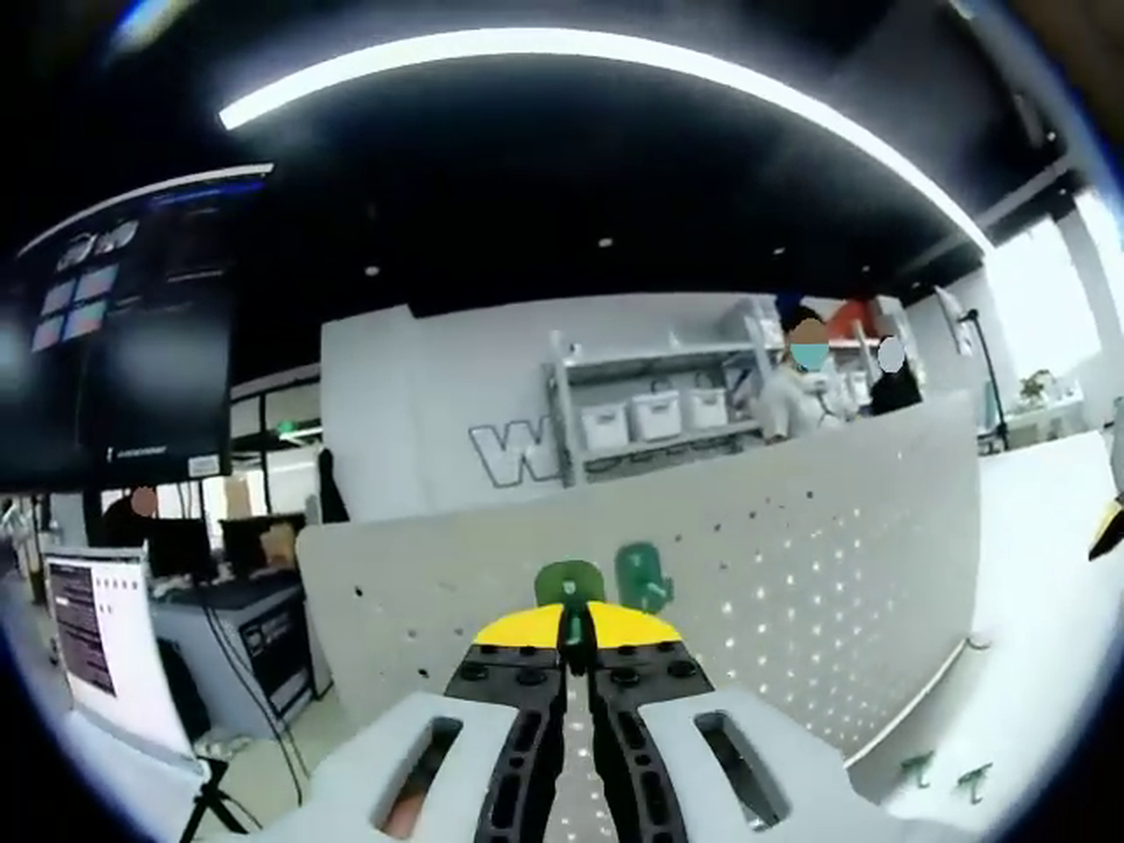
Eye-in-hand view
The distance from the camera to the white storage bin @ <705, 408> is 88.3 inches.
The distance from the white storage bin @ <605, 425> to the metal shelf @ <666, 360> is 29.2 inches.
